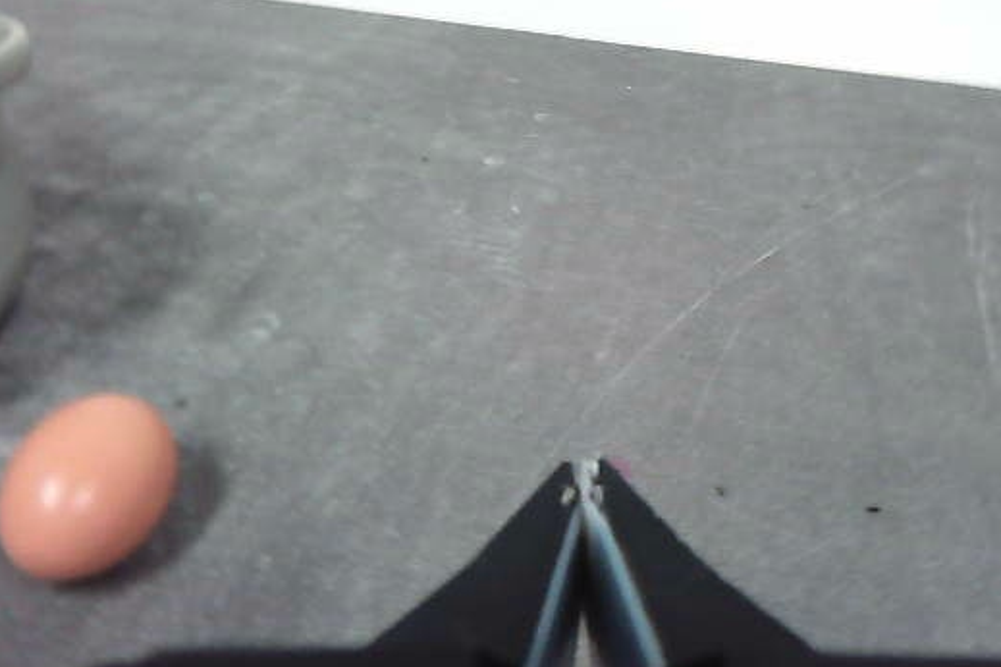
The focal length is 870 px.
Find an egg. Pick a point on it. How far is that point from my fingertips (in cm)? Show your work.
Where the fingertips would meet: at (583, 482), depth ≈ 13.4 cm
Egg: at (85, 484), depth ≈ 23.8 cm
Ahead = object depth - fingertip depth = 23.8 - 13.4 = 10.4 cm
Right of the fingertips ≈ -13.5 cm
Down from the fingertips ≈ 2.0 cm
Distance = √(ahead² + right² + down²) = √(10.4² + (-13.5)² + 2.0²) = 17.2 cm
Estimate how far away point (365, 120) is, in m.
0.553
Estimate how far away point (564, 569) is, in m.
0.100
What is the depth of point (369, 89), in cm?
59.8
